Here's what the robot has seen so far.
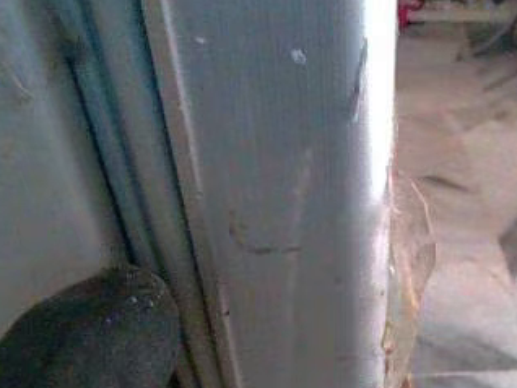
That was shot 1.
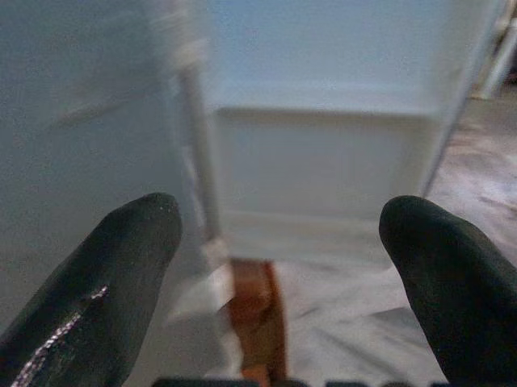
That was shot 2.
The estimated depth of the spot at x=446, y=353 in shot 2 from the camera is 2.8 inches.
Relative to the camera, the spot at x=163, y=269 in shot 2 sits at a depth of 3.4 inches.
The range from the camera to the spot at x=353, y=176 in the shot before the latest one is 3.9 inches.
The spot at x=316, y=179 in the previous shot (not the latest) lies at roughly 3.9 inches from the camera.
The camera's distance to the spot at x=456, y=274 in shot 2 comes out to 2.7 inches.
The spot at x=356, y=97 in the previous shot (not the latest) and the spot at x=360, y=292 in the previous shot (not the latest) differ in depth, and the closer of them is the spot at x=356, y=97 in the previous shot (not the latest).
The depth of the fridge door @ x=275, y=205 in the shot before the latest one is 4.0 inches.
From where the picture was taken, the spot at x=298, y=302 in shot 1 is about 4.5 inches away.
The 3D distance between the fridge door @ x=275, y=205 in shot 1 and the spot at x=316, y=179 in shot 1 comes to 0.3 inches.
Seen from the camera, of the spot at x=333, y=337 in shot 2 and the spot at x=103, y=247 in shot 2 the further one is the spot at x=333, y=337 in shot 2.
